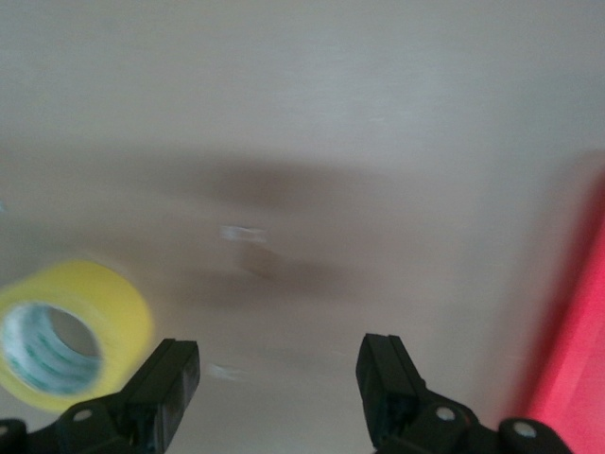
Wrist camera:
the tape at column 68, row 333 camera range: 13in
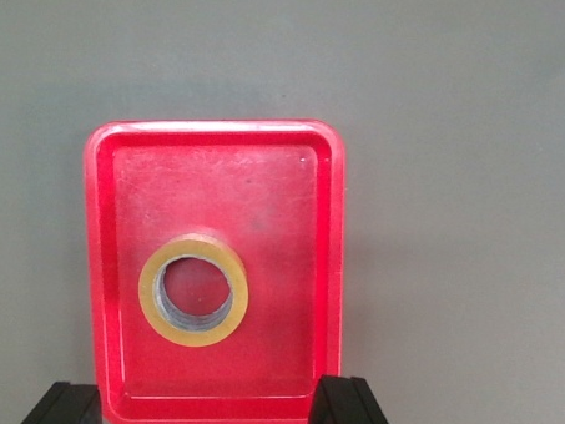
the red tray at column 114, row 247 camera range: 20in
